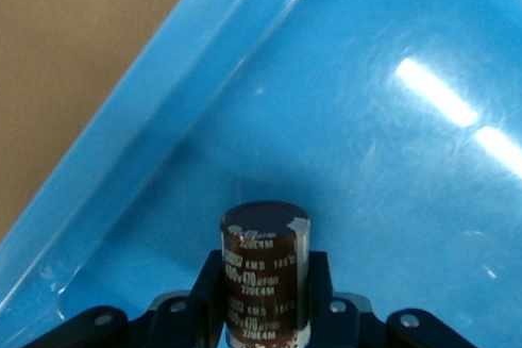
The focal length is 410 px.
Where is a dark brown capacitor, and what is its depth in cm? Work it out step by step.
Location: (263, 281)
Edge pixels: (225, 282), (306, 282)
Apparent size = 306 - 225 = 81 px
Physical size: about 2.6 cm
Distance from the camera = focal length * physical size / apparent size = 410 * 2.6 / 81 = 13.2 cm
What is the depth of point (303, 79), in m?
0.149
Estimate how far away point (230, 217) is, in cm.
13.8
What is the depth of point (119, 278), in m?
0.167
